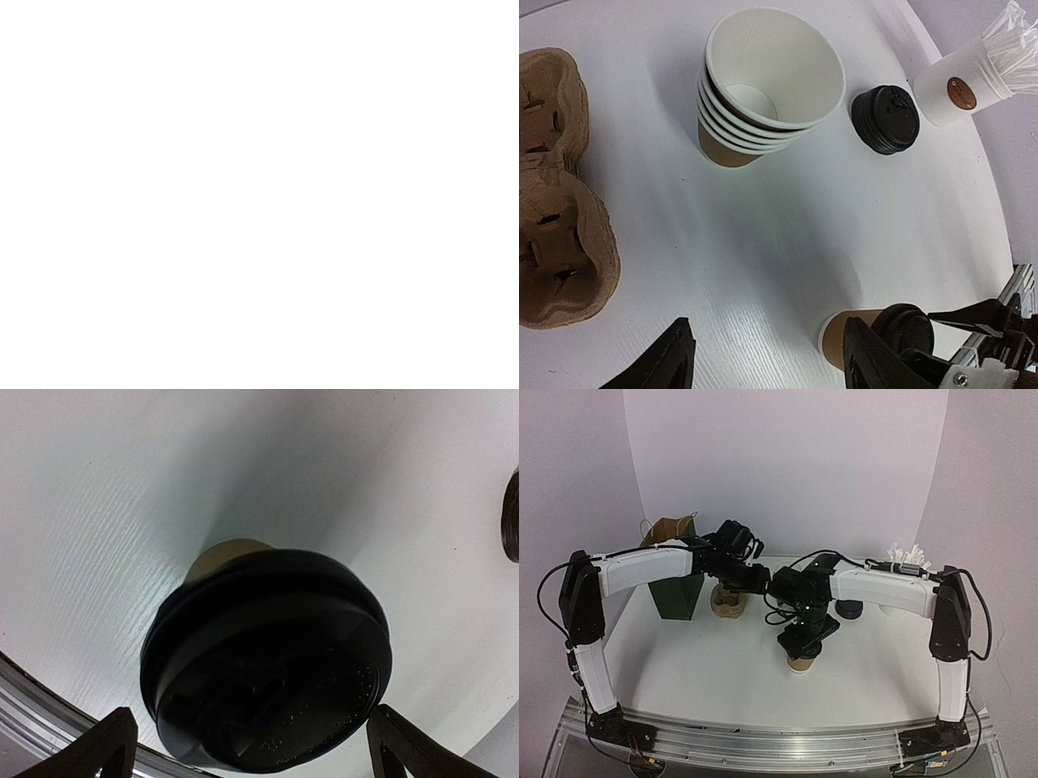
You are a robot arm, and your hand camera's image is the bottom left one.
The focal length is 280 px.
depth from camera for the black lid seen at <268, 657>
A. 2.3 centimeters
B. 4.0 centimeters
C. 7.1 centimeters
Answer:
C.
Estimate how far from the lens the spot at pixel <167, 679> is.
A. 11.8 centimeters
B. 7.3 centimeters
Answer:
B.
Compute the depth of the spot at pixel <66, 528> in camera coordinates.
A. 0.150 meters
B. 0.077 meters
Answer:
A.
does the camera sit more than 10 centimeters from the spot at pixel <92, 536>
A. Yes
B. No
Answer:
A.
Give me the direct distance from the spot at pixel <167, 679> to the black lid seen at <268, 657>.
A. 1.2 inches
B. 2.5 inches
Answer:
A.
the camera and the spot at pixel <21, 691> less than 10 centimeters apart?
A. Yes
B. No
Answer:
B.
